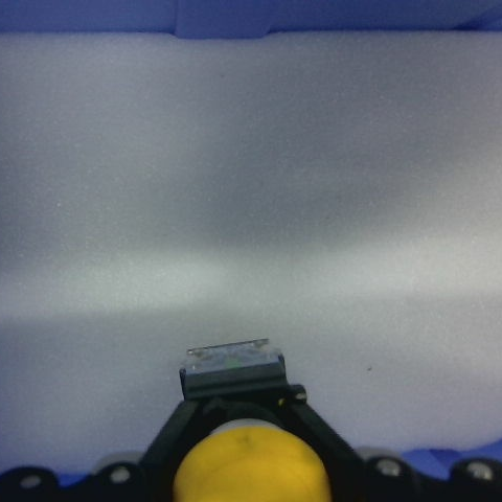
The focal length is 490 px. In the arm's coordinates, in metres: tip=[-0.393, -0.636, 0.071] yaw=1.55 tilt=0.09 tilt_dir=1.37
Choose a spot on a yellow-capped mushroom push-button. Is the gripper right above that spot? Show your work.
Yellow-capped mushroom push-button: pixel (250, 473)
Going straight down, the gripper lands at: (225, 378)
Error right in the image: about -0.005 m, ignoring height (the point only appears right of the landing spot because of the viewpoint)
Error up in the image: about 0.012 m, ignoring height (the point only appears below the landing spot because of the viewpoint)
Image right, in the arm's axes = (cos(yaw), sin(yaw)) = (cos(1.55), sin(1.55)) = (0.021, 1.000)
Image up, in the arm's axes = (-sin(yaw), cos(yaw)) = (-1.000, 0.021)
Move = error right * image right + error up * image up = -0.005 * (0.021, 1.000) + 0.012 * (-1.000, 0.021) = (-0.012, -0.005) m
Goal = tip + move = (-0.393, -0.636) + (-0.012, -0.005) = (-0.405, -0.641) m
Distance to move = sqrt((-0.012)^2 + (-0.005)^2) = 0.013 m
Lined up (within 0.02 m)? 0.013 < 0.02, so yes
